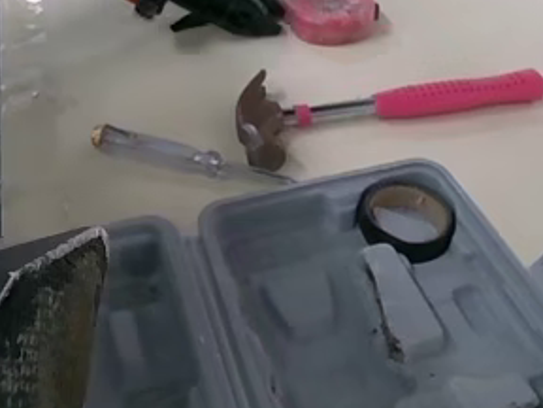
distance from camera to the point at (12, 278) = 7.2 centimeters
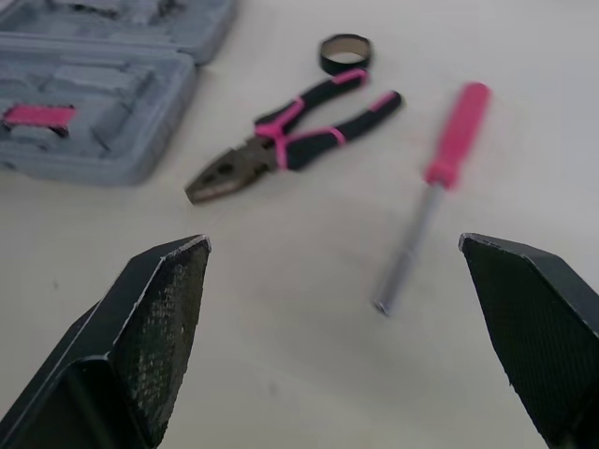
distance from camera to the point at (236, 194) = 23.2 centimeters
